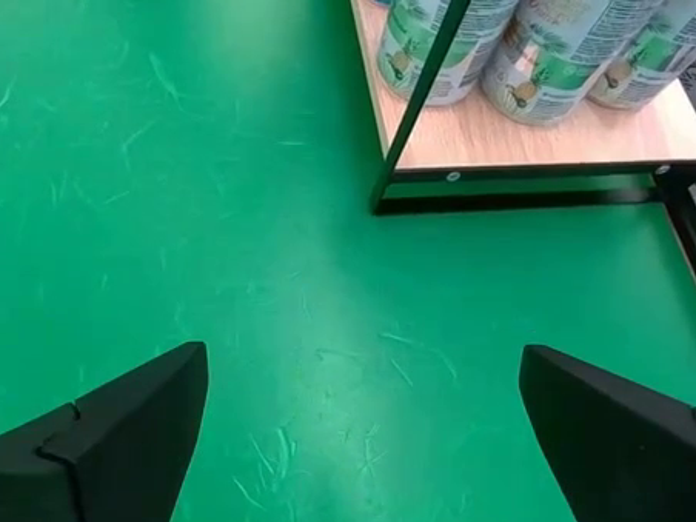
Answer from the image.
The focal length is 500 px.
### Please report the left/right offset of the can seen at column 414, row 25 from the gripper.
The side offset from the fingertips to the can seen at column 414, row 25 works out to 3.5cm to the right.

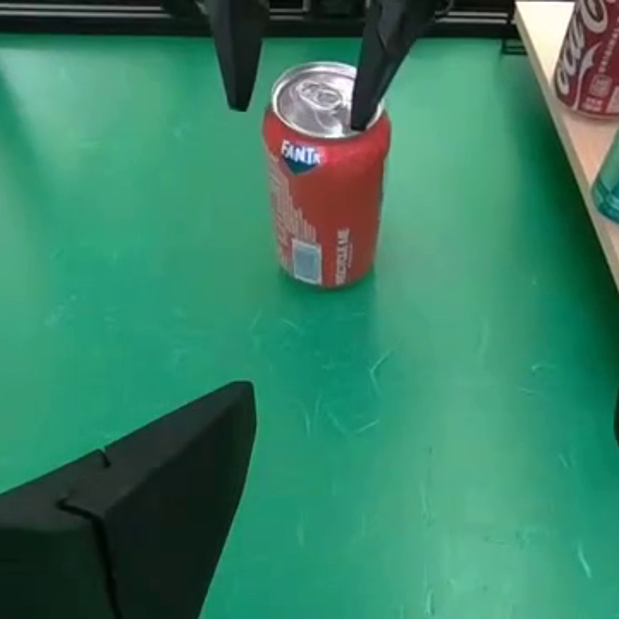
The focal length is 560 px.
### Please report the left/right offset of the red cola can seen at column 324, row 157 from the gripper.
The side offset from the fingertips to the red cola can seen at column 324, row 157 works out to 4.1cm to the left.

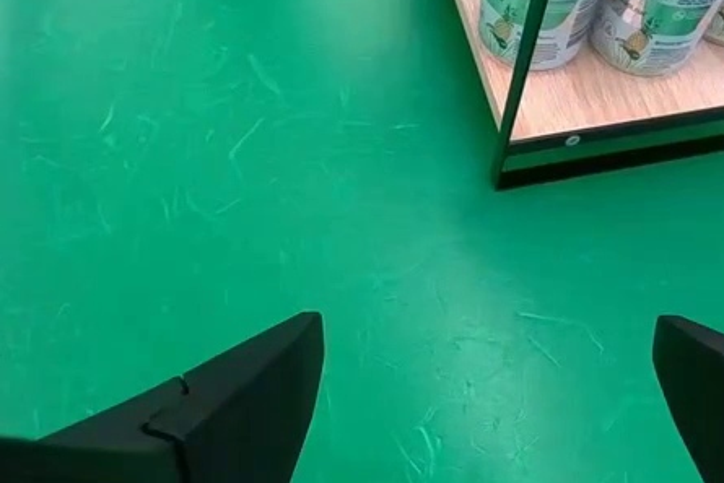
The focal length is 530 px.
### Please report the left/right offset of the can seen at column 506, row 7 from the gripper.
The side offset from the fingertips to the can seen at column 506, row 7 works out to 2.0cm to the right.

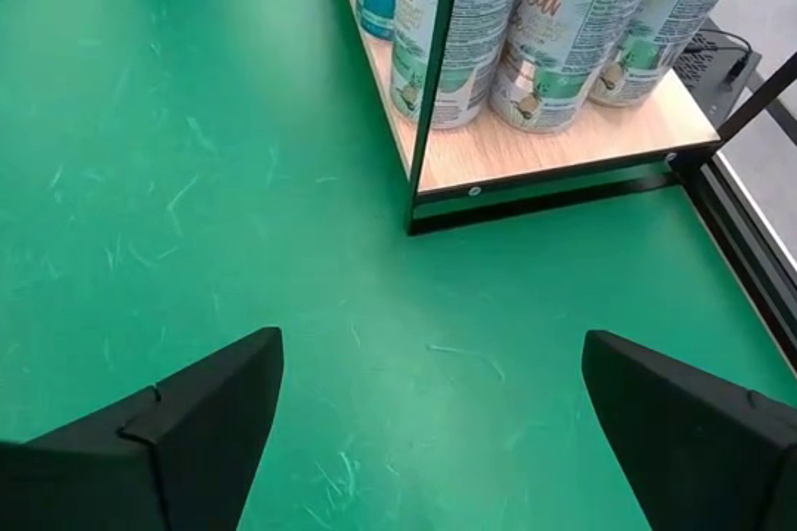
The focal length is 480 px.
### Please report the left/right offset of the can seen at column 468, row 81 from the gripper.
The side offset from the fingertips to the can seen at column 468, row 81 works out to 3.1cm to the right.

